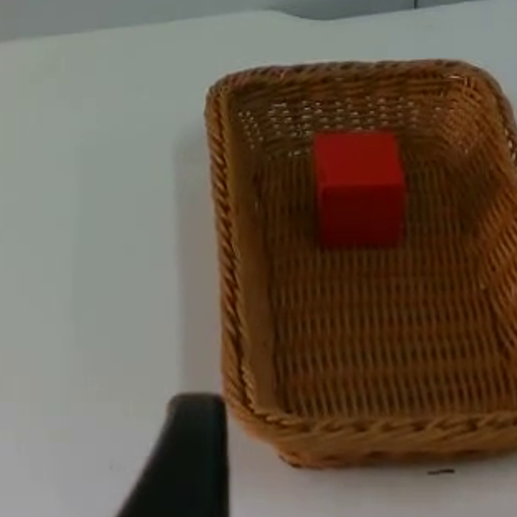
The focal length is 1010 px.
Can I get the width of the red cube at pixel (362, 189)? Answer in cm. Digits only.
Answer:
5.1
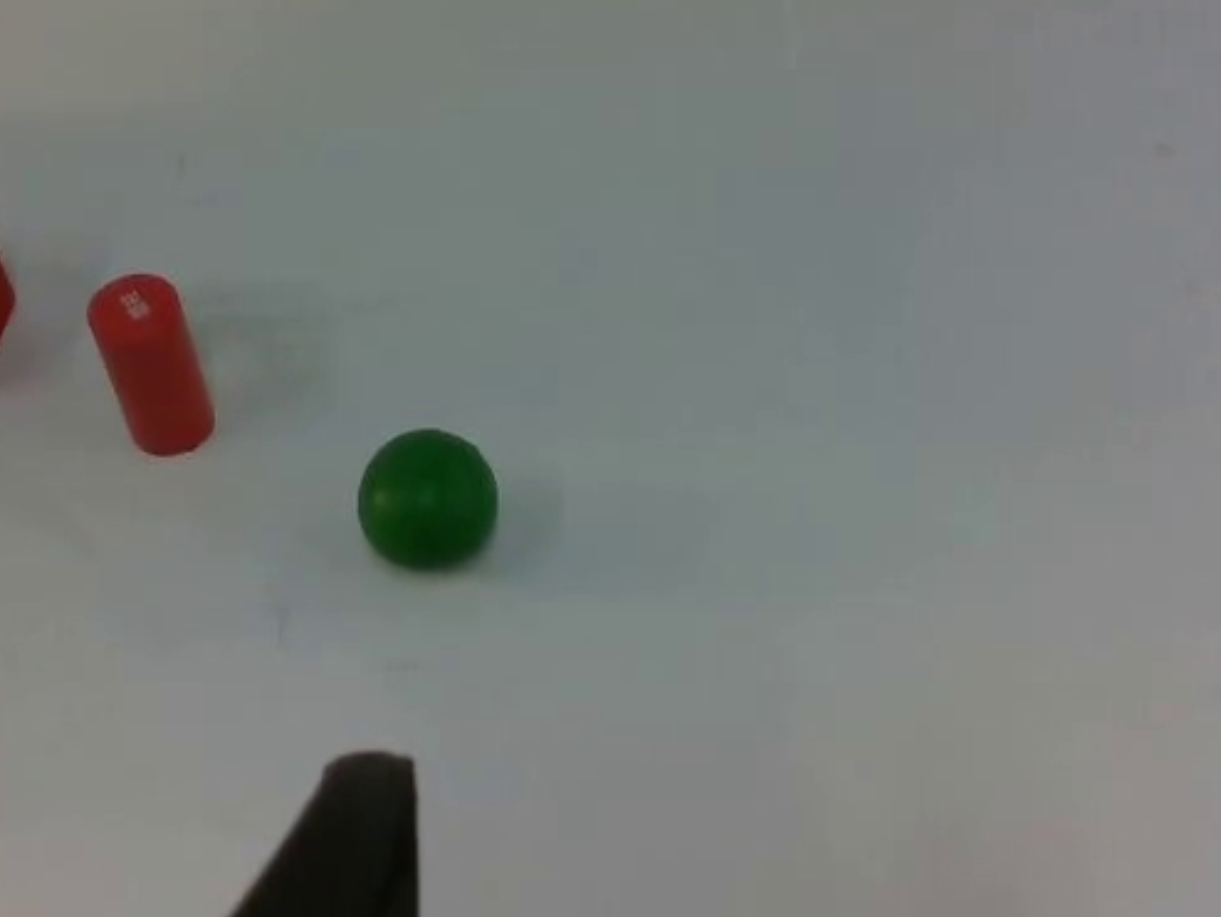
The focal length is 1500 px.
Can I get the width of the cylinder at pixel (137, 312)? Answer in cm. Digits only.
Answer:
2.8
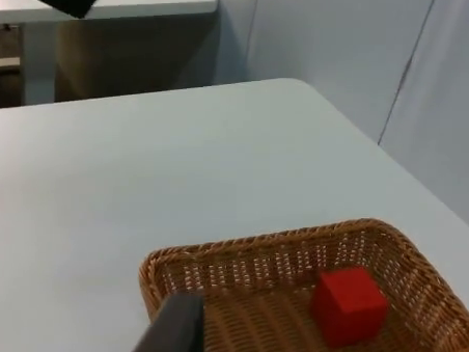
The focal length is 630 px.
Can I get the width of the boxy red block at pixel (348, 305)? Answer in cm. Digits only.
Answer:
7.5
